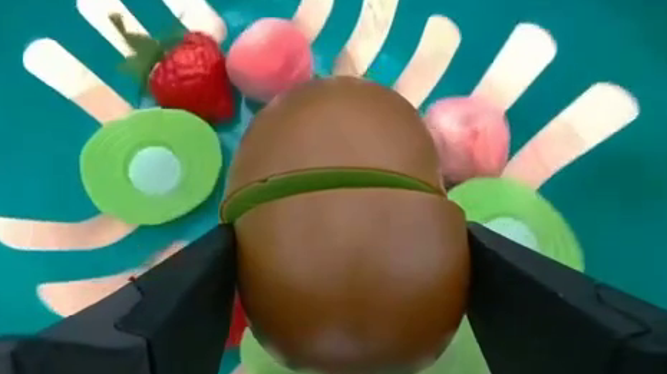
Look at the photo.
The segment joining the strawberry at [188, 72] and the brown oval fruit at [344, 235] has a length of 11.5 cm.
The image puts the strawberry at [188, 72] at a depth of 16.9 cm.
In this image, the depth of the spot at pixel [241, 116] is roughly 18.6 cm.
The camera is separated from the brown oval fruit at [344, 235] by 8.3 cm.
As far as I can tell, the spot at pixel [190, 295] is 7.2 cm from the camera.
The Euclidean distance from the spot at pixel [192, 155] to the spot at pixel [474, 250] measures 10.9 cm.
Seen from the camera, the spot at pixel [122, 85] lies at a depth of 17.4 cm.
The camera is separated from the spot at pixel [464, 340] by 13.8 cm.
